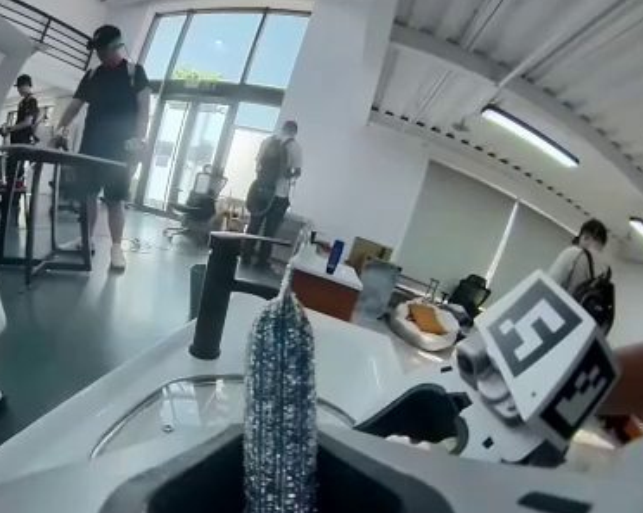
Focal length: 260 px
Which has the larger depth value, the surface at 476,396 or the surface at 168,133? Answer: surface at 168,133
In this image, which is closer: the surface at 256,443 or the surface at 360,106? Answer: surface at 256,443
the camera and the surface at 185,230 more than 24 ft apart? Answer: nope
How far into the scene is the surface at 372,277, counting from the camera (feet)? Number only. Answer: 11.9
camera to the surface at 341,151 distance pls
(Unit: feet) Number only. Answer: 12.4
